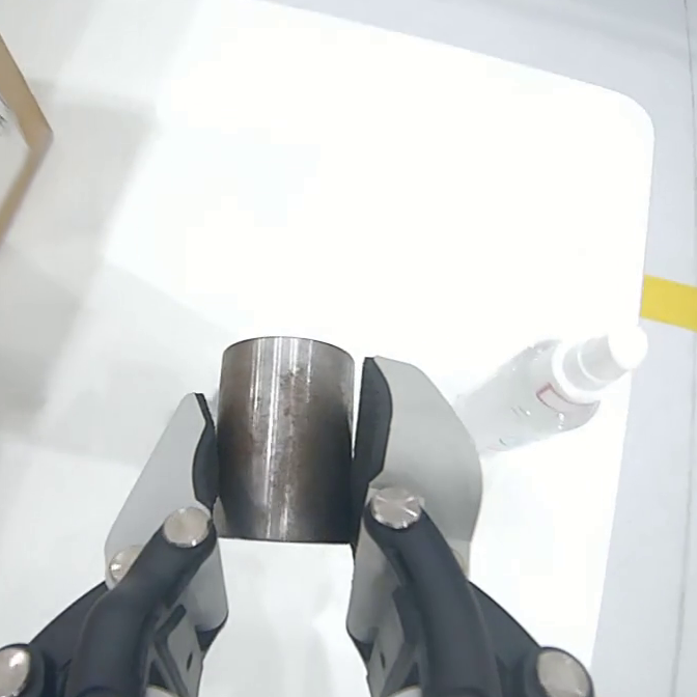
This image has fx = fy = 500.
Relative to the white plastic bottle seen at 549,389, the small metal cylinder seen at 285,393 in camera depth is closer.
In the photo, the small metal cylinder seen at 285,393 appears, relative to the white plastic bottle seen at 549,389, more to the left.
